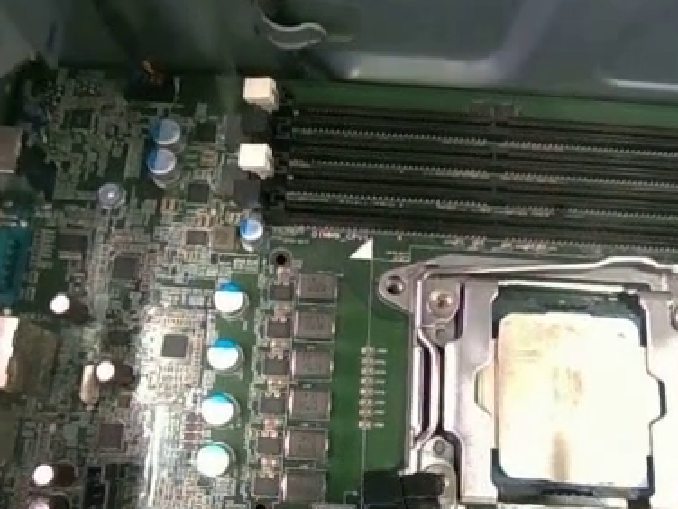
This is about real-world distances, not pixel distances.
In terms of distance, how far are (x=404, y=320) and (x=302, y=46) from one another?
0.271ft

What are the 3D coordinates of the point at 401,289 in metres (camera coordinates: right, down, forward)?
(0.017, 0.010, 0.201)

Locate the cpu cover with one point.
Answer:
(453,369)

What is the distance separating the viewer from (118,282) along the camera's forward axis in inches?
7.83

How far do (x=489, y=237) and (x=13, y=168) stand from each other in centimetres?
12.8

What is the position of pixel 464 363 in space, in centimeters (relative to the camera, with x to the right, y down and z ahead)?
(3.3, 2.9, 19.0)

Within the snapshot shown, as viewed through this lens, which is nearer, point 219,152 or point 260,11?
point 260,11

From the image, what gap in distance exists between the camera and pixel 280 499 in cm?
18.6

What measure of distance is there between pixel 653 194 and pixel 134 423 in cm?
15.9

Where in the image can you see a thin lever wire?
(612,262)

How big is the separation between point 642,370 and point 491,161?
7.1 centimetres

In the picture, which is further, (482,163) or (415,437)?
(482,163)

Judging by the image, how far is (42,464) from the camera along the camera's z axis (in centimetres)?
17.7

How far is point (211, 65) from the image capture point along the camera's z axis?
0.694ft

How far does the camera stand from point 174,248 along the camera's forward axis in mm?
202

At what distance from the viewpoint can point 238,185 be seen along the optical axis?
0.618 ft

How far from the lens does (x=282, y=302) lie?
0.198 m

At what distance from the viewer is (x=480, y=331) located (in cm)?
19.1
